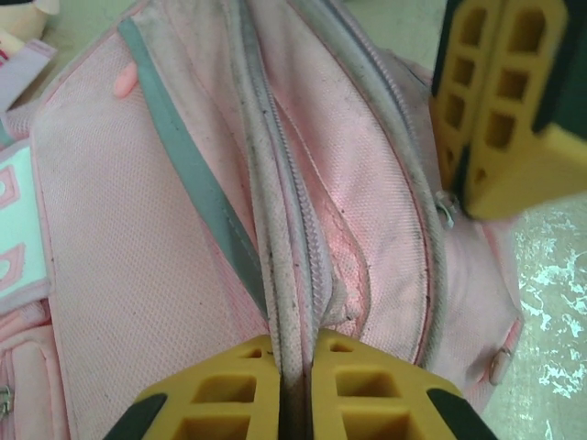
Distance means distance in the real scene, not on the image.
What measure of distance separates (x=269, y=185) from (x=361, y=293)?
0.124 ft

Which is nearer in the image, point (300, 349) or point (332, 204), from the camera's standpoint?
point (300, 349)

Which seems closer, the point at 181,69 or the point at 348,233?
the point at 348,233

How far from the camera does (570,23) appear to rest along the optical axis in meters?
0.066

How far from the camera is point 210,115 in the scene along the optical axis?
0.404 feet

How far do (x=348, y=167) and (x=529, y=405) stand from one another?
0.703ft

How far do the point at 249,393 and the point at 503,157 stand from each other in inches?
2.97

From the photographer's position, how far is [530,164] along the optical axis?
78mm

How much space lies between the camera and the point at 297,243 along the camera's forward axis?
7.5 centimetres

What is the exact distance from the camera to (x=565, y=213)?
259mm

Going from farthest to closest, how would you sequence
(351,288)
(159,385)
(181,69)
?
(181,69), (351,288), (159,385)

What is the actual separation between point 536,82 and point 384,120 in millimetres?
34

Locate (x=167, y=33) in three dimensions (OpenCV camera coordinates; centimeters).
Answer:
(-4.8, -7.2, 13.8)

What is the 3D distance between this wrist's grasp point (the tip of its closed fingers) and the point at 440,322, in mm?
38

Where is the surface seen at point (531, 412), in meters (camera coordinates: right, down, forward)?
(0.144, 0.115, 0.212)

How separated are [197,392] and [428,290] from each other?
6.1 cm

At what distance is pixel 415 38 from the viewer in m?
0.345

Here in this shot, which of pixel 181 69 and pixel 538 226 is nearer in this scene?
pixel 181 69

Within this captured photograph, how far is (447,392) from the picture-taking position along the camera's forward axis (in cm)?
6.1

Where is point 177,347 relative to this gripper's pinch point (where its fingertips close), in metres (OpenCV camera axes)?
(-0.040, 0.009, 0.029)

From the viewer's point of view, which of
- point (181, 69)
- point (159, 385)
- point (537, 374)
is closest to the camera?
point (159, 385)

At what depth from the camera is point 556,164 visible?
7.8 centimetres

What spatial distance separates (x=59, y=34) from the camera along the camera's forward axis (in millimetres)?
419

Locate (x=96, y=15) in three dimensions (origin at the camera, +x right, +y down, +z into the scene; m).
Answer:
(-0.232, -0.245, 0.426)

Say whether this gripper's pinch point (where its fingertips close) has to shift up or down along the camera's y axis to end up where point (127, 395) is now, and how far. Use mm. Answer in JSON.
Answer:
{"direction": "down", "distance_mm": 28}

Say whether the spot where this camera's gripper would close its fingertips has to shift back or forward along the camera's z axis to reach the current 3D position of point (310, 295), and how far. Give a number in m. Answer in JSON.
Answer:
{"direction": "back", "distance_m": 0.019}

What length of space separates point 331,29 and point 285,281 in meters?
0.070
